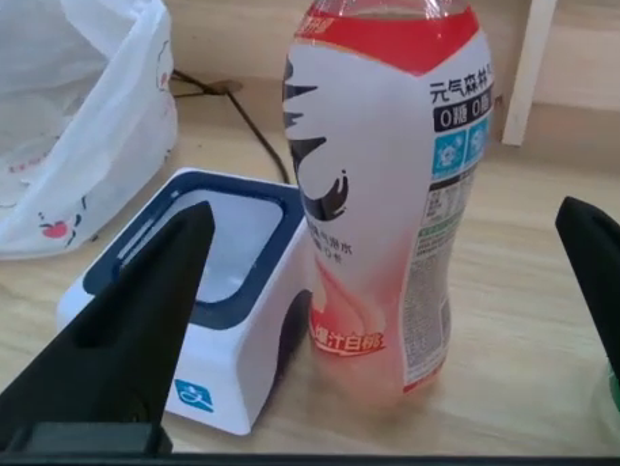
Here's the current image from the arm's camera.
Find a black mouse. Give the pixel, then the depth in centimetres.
I can't find the black mouse in this picture.
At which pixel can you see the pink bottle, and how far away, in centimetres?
x=385, y=192, 13 cm
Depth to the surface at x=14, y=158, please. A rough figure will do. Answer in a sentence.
The surface at x=14, y=158 sits about 47 cm away.
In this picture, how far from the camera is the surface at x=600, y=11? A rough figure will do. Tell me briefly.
37 cm, roughly.
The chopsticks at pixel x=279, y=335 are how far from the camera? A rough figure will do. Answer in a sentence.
I can't tell, because I don't see any chopsticks.
